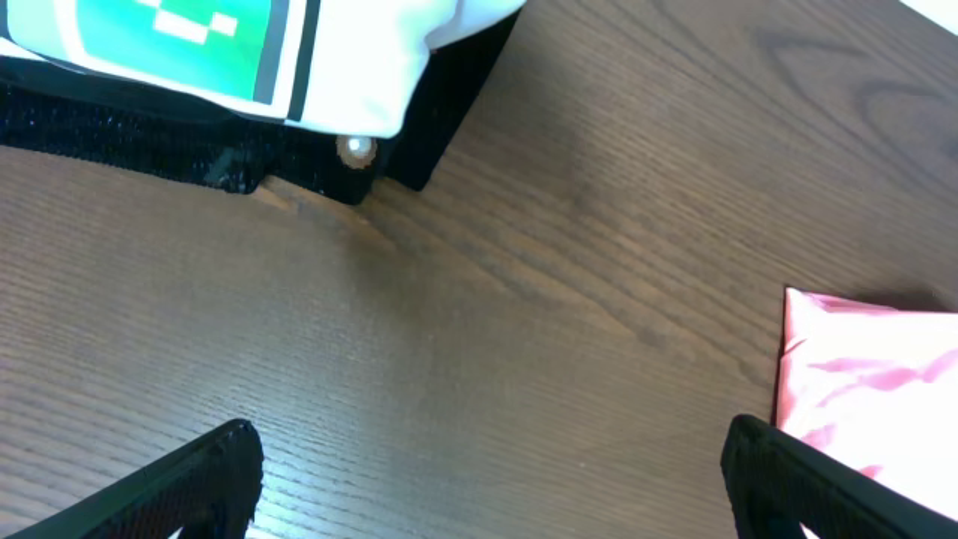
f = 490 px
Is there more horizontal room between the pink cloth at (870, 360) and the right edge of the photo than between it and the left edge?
no
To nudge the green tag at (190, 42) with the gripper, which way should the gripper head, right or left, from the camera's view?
left
